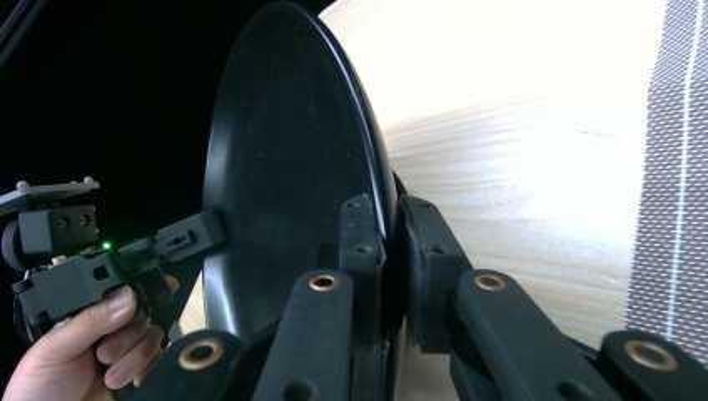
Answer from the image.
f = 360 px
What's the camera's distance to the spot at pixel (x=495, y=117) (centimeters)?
22.4
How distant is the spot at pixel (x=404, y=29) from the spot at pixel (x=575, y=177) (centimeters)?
25.2
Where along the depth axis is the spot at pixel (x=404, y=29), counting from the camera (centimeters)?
35.9
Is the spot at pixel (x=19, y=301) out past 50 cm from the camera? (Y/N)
N
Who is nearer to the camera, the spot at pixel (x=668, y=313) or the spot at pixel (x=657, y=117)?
spot at pixel (x=668, y=313)
